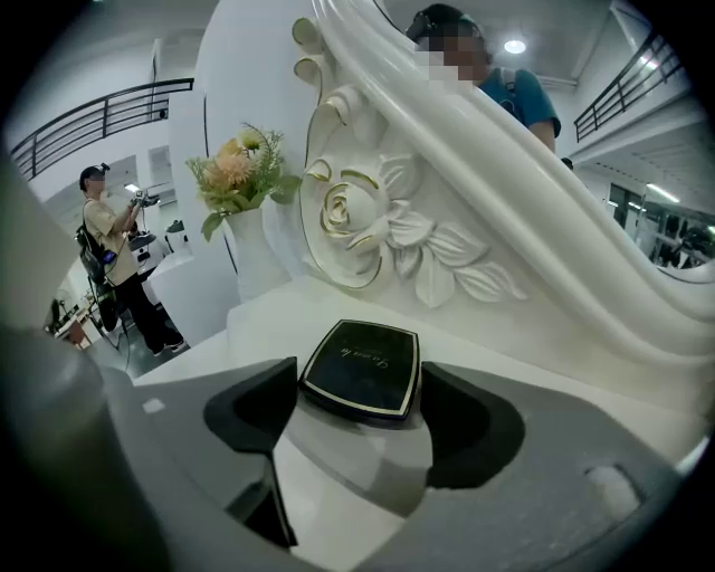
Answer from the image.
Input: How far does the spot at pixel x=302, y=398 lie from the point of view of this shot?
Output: 10.8 centimeters
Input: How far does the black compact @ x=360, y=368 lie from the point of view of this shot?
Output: 9.4 centimeters
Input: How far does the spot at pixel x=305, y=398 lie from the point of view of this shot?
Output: 10.6 centimeters
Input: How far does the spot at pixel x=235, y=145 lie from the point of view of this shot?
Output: 16.6 centimeters
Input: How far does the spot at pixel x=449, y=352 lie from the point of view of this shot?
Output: 11.5 centimeters
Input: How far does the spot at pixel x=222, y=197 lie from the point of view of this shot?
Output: 16.7 centimeters
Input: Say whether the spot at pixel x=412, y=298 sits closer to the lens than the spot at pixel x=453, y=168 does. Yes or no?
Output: no
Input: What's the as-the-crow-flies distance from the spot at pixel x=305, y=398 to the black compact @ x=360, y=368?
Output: 5.3 centimeters
